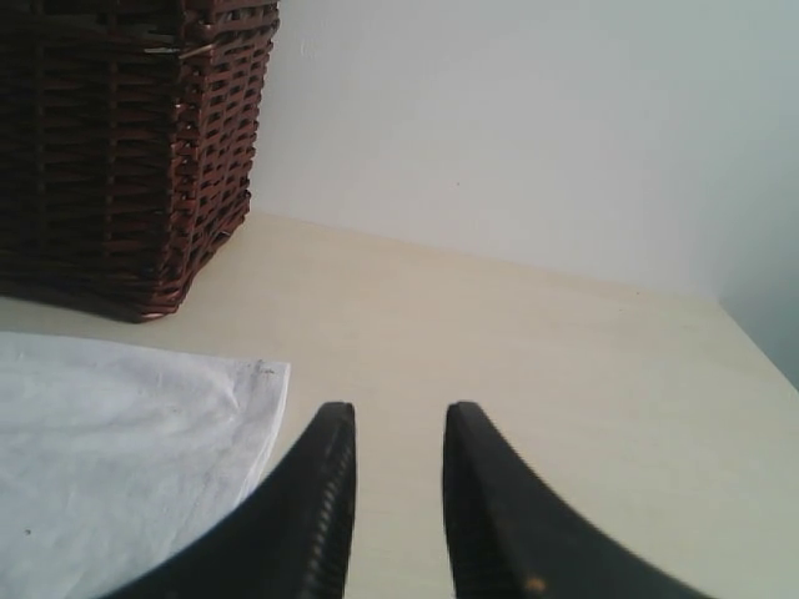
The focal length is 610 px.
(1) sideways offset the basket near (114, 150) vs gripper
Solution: Left 17.9cm.
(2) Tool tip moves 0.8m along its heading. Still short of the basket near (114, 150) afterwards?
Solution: No.
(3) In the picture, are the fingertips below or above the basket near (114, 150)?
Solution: Below.
